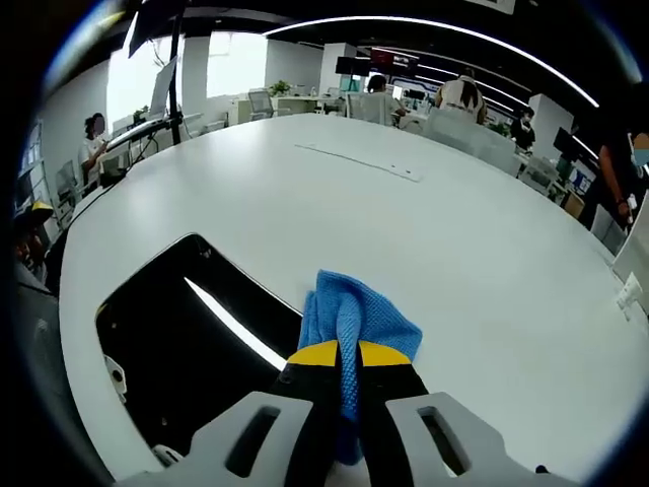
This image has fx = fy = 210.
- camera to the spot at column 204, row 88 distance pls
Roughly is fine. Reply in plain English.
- The camera sees the spot at column 204, row 88 at a depth of 305 centimetres.
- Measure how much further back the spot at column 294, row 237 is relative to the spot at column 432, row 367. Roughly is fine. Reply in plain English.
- The depth of the spot at column 294, row 237 exceeds that of the spot at column 432, row 367 by 9 centimetres.
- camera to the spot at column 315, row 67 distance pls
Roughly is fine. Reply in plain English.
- The picture puts the spot at column 315, row 67 at a depth of 486 centimetres.
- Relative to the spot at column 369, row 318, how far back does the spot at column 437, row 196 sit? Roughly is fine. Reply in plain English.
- The front-to-back separation from the spot at column 369, row 318 back to the spot at column 437, row 196 is 21 centimetres.
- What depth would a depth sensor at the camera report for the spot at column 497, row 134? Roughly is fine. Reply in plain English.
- Seen from the camera, the spot at column 497, row 134 lies at a depth of 69 centimetres.
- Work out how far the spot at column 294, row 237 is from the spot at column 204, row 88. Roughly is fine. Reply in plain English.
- Straight-line distance, the spot at column 294, row 237 to the spot at column 204, row 88: 529 centimetres.
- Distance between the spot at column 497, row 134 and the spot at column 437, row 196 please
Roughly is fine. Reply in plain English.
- The spot at column 497, row 134 and the spot at column 437, row 196 are 82 centimetres apart.
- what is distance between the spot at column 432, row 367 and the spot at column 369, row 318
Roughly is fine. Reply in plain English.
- distance from the spot at column 432, row 367 to the spot at column 369, row 318 is roughly 6 centimetres
